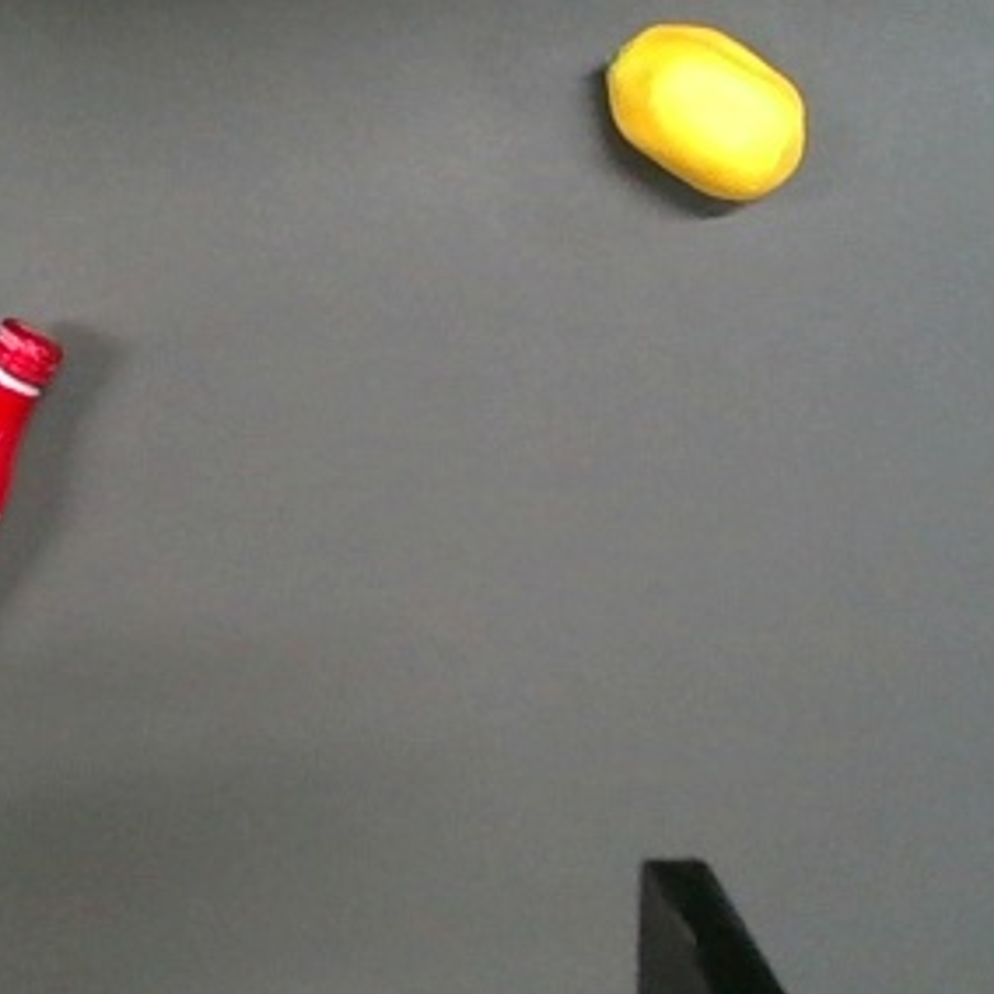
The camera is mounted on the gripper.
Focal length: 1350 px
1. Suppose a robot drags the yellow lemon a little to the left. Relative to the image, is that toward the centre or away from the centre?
toward the centre
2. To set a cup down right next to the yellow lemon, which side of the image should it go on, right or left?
right
